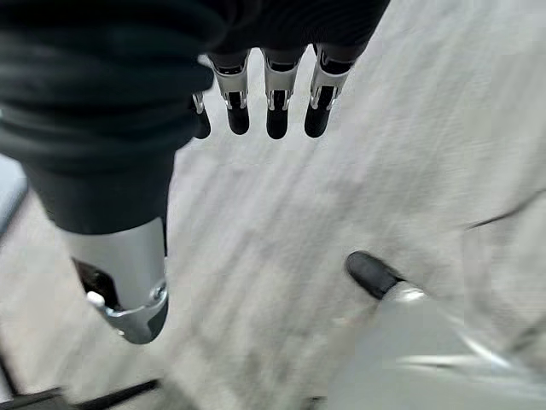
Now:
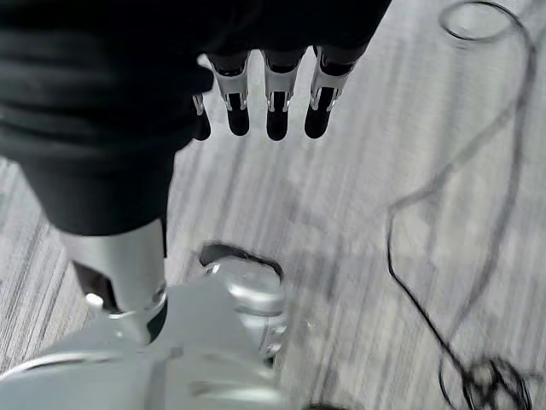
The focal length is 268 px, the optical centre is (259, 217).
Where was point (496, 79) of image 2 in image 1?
out of view
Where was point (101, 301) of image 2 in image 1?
on the gripper
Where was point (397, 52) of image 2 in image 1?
[516, 82]
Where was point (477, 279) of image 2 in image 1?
out of view
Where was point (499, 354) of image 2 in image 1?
out of view
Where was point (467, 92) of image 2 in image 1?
out of view
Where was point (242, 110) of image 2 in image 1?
on the gripper
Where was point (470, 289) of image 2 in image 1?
out of view
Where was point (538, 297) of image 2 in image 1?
out of view
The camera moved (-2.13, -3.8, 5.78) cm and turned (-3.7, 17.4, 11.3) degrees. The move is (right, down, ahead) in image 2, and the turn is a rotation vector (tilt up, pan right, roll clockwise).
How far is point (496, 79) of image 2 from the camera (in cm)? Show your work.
Same point in image 1: out of view, so can't triangulate
Depth by eye ≈ 53.3 cm
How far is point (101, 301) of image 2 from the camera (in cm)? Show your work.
Same point in image 1: it moves with the camera, so can't triangulate
Depth by eye ≈ 7.4 cm
